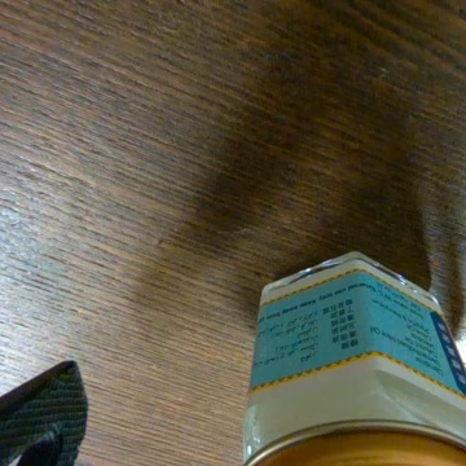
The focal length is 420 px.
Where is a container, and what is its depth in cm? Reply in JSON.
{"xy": [363, 400], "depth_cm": 5.9}
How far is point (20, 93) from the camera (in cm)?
7.9
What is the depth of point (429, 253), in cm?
9.2
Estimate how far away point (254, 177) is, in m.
0.085
